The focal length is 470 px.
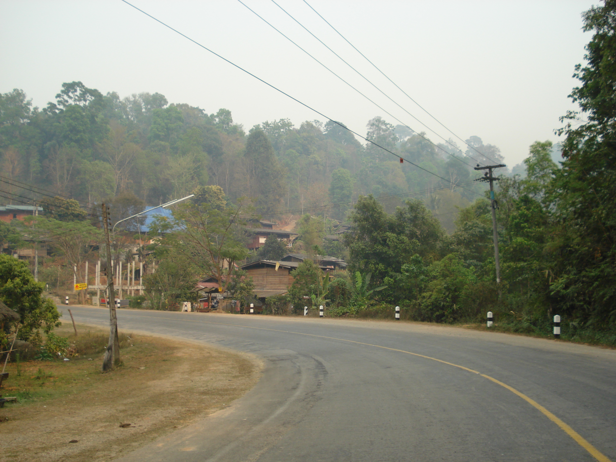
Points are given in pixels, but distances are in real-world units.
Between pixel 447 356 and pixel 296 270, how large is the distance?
81.3 feet

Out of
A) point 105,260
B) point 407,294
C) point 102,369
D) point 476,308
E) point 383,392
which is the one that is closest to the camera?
point 383,392

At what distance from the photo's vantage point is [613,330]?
51.4ft

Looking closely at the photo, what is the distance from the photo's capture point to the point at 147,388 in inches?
448

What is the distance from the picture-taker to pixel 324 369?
40.8 ft

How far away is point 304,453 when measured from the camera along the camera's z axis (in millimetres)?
5449

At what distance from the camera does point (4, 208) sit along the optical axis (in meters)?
70.4

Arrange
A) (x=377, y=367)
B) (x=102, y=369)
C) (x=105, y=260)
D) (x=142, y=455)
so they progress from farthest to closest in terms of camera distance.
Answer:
(x=105, y=260) > (x=102, y=369) > (x=377, y=367) > (x=142, y=455)

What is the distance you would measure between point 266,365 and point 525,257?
16.9 meters

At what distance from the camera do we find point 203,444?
6199 mm

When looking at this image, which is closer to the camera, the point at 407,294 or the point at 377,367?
the point at 377,367

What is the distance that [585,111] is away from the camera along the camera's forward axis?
719 inches

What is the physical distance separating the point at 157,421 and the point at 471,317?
19.3 m

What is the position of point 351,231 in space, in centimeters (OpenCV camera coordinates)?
(369, 8, 3959)

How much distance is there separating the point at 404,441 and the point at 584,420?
103 inches

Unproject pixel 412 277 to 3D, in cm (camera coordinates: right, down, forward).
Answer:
(636, 285, 2855)

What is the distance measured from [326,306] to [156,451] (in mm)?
28873

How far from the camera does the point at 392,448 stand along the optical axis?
5453 mm

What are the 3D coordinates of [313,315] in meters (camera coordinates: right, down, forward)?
(0.43, 6.16, 34.06)

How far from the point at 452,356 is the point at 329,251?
60.3 meters

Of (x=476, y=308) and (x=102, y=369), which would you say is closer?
(x=102, y=369)

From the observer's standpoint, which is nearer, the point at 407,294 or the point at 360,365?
the point at 360,365

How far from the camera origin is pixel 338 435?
6090 millimetres
